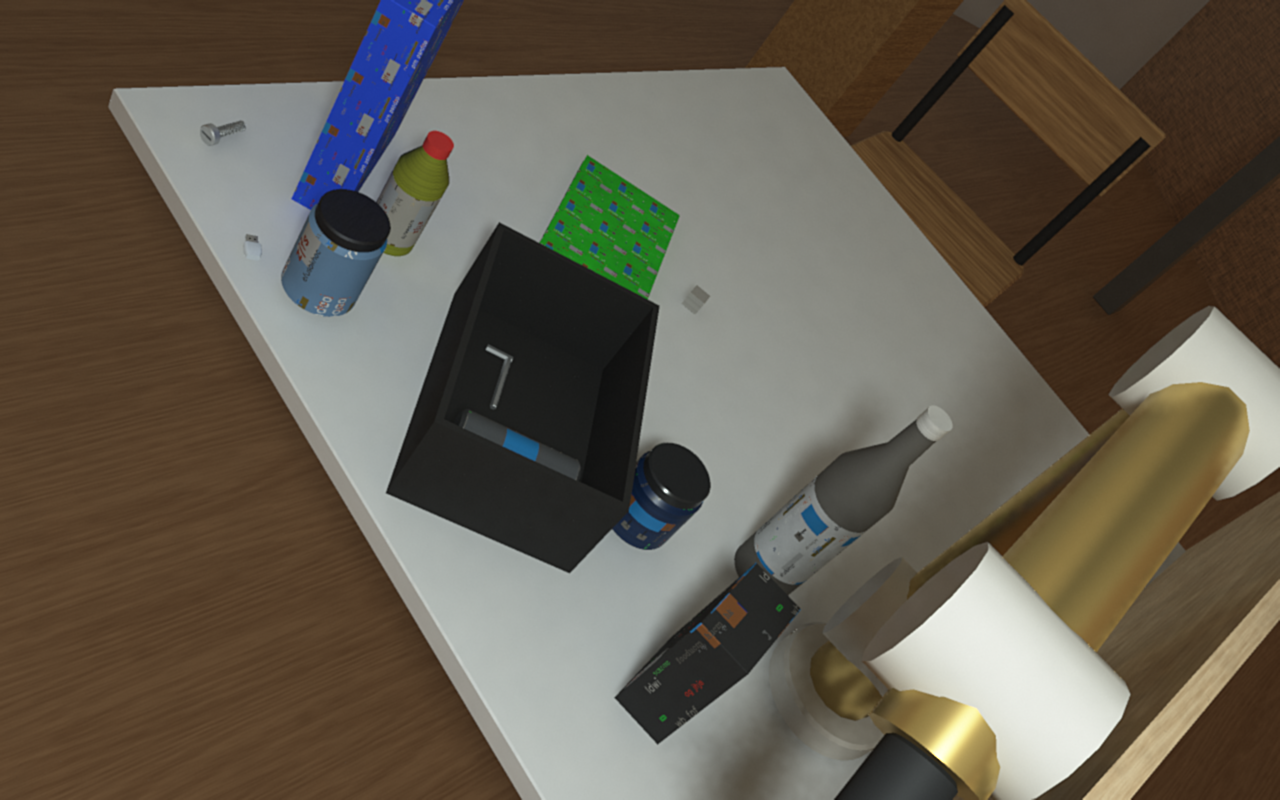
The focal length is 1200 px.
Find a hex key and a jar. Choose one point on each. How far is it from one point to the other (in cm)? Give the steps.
Hex key: pixel (502, 374), depth ≈ 130.2 cm
Jar: pixel (663, 495), depth ≈ 120.1 cm
Offset in the image plane ≈ 21.2 cm
Depth offset = 130.2 − 120.1 = 10.1 cm
Distance = √(offset in the image plane² + depth offset²) = √(21.2² + 10.1²) = 23.5 cm
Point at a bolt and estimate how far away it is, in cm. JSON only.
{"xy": [215, 132], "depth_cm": 128.2}
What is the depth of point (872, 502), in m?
1.191
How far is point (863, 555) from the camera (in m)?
1.448
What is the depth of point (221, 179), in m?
1.275
